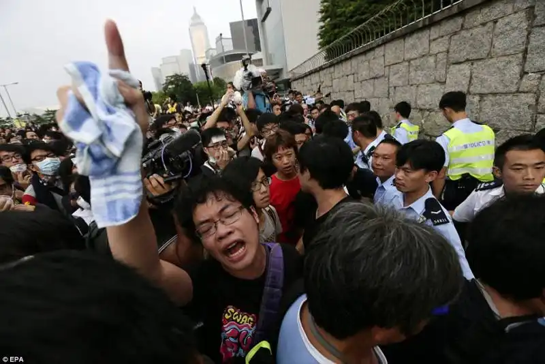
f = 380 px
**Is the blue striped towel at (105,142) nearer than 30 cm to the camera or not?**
no

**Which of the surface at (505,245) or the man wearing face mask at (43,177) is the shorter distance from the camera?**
the surface at (505,245)

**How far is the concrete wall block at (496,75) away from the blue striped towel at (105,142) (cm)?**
278.1 cm

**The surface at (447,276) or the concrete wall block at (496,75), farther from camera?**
the concrete wall block at (496,75)

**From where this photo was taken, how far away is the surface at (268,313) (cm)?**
113.4 cm

